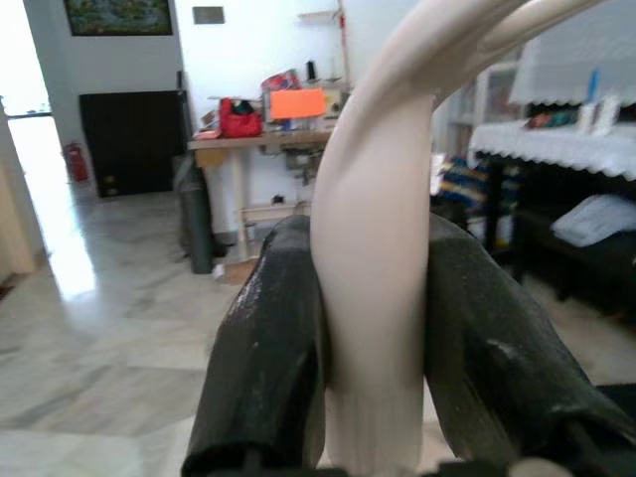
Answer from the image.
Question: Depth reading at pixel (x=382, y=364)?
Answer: Approximately 7.2 cm

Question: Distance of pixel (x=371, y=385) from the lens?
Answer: Approximately 7.4 cm

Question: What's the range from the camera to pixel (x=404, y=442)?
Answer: Approximately 8.2 cm

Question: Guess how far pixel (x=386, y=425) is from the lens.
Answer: Approximately 7.8 cm

